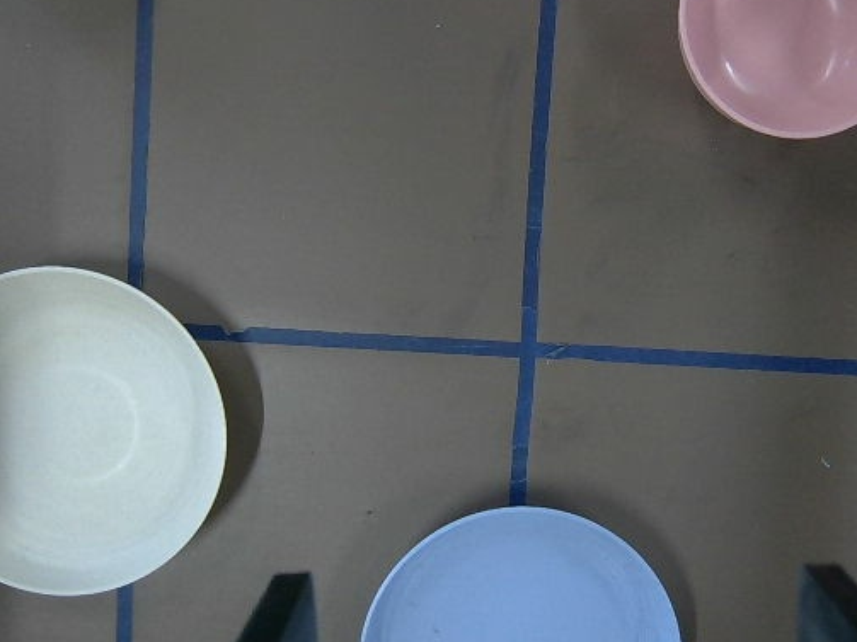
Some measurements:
Q: If the robot grabbed at the view's centre and missed the pink plate near column 801, row 7, which way should the next attempt move, left or right?
A: right
Q: If this photo were printed on thin paper and viewed from the front, which side would the pink plate near column 801, row 7 be on, right or left?
A: right
